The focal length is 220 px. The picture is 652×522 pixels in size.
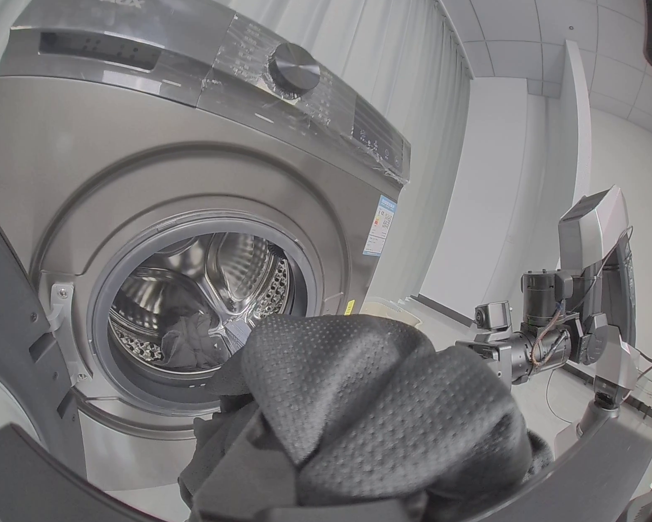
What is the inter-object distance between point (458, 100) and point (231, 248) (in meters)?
2.711

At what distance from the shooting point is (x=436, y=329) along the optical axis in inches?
71.02

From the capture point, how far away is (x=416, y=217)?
1.741 m

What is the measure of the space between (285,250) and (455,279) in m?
2.483

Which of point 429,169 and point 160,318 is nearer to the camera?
point 160,318

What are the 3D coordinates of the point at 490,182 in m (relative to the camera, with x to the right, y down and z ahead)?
(1.810, -0.826, 1.976)

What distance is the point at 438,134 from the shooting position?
1.607 meters

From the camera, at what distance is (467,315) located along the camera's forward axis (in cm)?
215.3

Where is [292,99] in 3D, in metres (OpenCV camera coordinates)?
(-0.032, -0.169, 0.191)

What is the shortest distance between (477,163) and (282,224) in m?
2.723

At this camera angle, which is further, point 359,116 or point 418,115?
point 418,115

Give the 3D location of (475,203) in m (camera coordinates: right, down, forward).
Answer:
(1.646, -0.606, 2.094)

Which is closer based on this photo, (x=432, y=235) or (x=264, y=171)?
(x=264, y=171)

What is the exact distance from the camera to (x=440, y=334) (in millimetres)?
1736

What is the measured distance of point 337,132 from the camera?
245 millimetres

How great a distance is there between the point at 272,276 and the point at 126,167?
508 millimetres

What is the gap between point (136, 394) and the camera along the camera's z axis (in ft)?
0.631

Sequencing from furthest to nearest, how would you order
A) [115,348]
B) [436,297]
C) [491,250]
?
[436,297]
[491,250]
[115,348]

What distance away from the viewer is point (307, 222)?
0.952ft

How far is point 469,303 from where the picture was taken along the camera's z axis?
2147 millimetres

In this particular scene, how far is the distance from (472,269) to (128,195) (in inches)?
104.83

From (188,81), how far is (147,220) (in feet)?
0.430

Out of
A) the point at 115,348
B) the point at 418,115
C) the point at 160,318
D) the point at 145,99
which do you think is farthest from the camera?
the point at 418,115
